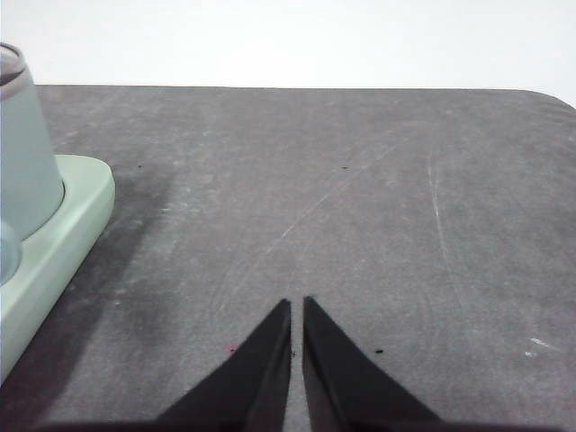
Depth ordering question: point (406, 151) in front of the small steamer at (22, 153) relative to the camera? No
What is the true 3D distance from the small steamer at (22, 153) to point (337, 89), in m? About 0.536 metres apart.
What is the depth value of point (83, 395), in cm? About 22.2 centimetres.
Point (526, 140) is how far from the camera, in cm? I'd estimate 52.3 centimetres.
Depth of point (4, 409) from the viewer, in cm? 21.3 centimetres, roughly.
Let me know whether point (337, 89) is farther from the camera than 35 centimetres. Yes
